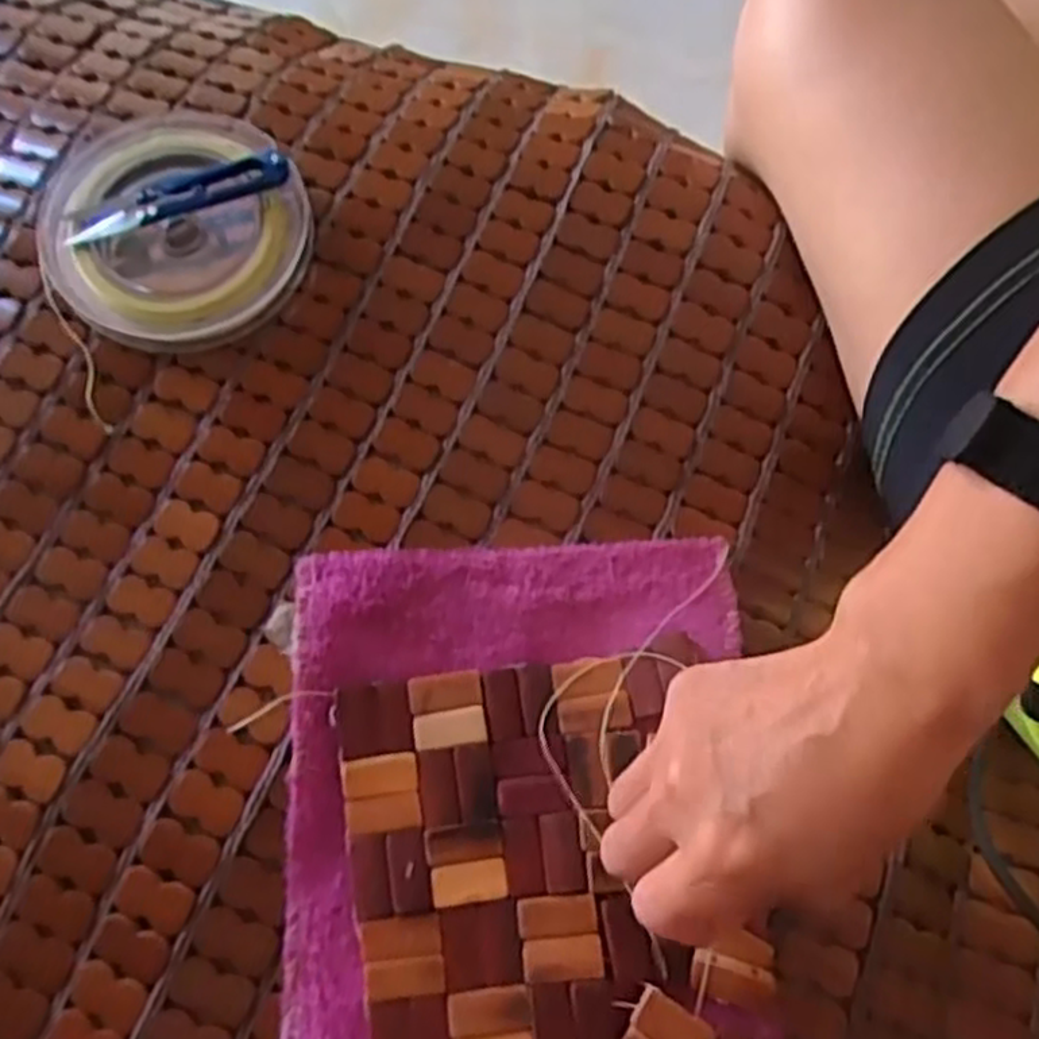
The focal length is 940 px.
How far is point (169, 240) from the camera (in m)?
0.415
